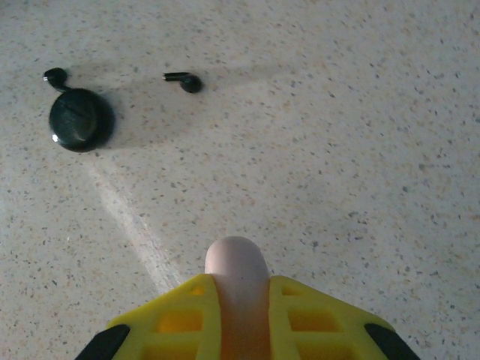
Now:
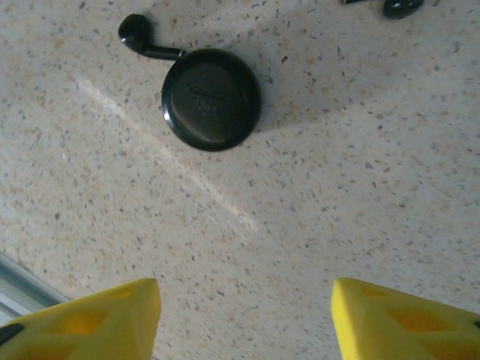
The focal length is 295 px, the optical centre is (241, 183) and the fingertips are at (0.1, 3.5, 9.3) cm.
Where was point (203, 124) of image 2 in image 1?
[67, 127]
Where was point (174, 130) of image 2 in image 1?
[50, 130]
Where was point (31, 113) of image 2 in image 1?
out of view
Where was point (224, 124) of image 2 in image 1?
[78, 129]
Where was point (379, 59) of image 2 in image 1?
[184, 115]
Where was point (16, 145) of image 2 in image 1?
out of view
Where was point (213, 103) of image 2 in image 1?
[74, 115]
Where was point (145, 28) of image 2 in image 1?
[60, 75]
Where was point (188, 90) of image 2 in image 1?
[63, 106]
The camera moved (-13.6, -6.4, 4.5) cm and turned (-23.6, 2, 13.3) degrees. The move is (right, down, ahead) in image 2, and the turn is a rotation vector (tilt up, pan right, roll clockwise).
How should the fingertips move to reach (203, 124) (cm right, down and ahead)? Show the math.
In image 1: (67, 127)
Lens distortion: small
Corrected for the turn = (67, 127) rotated by (23.6, -2, -13.3) degrees = (-1, 35)
Disparity in x = -1 - 203 = -204 px
Pixels from centre = -1 - 241 = -242 px
Depth = (focal length * move right - pixels from centre * move ahead) / disparity = (295 * (-13.6) - (-242) * 4.5) / (-204) = (-4012 - (-1089)) / (-204) = -2923 / (-204) = 14.3 cm
Right of the camera = (x - centre x) * depth / focal length = (203 - 241) * 14.3 / 295 = -1.8 cm
Down from the camera = (y - centre y) * depth / focal length = (124 - 183) * 14.3 / 295 = -2.9 cm
From the fingertips = (right, down, depth) - fingertips = (-1.8, -2.9, 14.3) - (0.1, 3.5, 9.3) = (-1.9, -6.4, 5.0) cm
Would closing now pinch that exact spot? no
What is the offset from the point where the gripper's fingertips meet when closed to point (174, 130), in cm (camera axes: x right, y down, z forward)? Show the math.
In image 1: (50, 130)
Lens distortion: small
Corrected for the turn = (50, 130) rotated by (23.6, -2, -13.3) degrees = (-18, 43)
Disparity in x = -18 - 174 = -192 px
Pixels from centre = -18 - 241 = -259 px
Depth = (focal length * move right - pixels from centre * move ahead) / disparity = (295 * (-13.6) - (-259) * 4.5) / (-192) = (-4012 - (-1165.5)) / (-192) = -2846.5 / (-192) = 14.8 cm
Right of the camera = (x - centre x) * depth / focal length = (174 - 241) * 14.8 / 295 = -3.4 cm
Down from the camera = (y - centre y) * depth / focal length = (130 - 183) * 14.8 / 295 = -2.7 cm
From the fingertips = (right, down, depth) - fingertips = (-3.4, -2.7, 14.8) - (0.1, 3.5, 9.3) = (-3.5, -6.2, 5.5) cm
Would closing now pinch that exact spot? no
